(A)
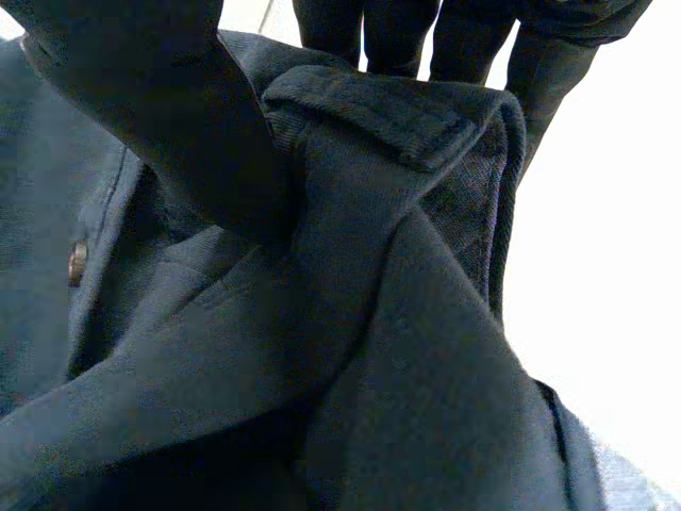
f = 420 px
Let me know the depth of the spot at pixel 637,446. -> 47.2 cm
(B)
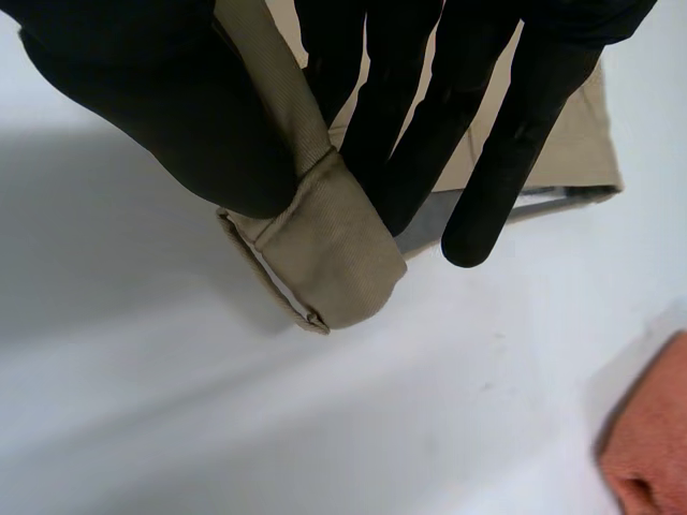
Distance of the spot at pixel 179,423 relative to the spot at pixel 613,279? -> 35.4 cm
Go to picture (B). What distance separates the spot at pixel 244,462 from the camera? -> 20.2 cm
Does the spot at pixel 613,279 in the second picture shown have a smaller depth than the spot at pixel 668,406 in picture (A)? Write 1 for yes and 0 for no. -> 1
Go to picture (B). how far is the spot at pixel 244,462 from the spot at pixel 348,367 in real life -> 6.9 cm
